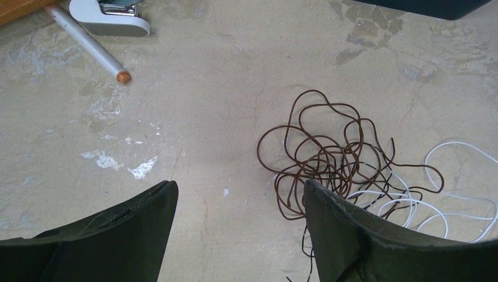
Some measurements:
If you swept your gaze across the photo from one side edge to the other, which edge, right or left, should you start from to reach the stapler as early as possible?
left

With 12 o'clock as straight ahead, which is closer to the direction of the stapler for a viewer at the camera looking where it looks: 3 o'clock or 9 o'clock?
9 o'clock

